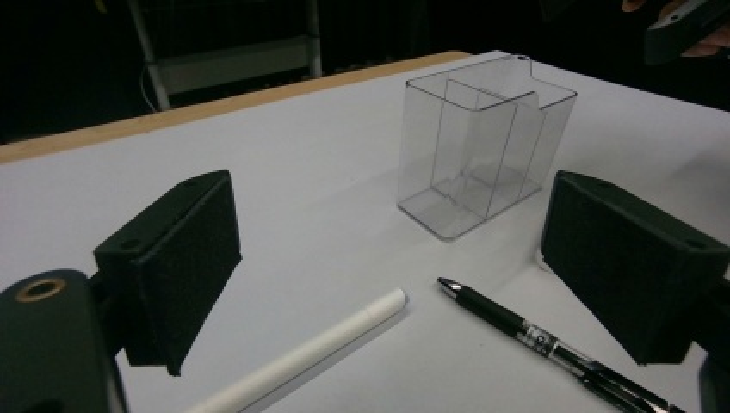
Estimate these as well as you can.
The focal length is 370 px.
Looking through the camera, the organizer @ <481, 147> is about 9 in away.
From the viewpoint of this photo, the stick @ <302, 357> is 7 in away.
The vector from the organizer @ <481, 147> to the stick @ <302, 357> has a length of 6 in.
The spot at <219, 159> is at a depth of 14 in.
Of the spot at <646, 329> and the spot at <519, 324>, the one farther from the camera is the spot at <519, 324>.
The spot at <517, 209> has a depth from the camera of 12 in.
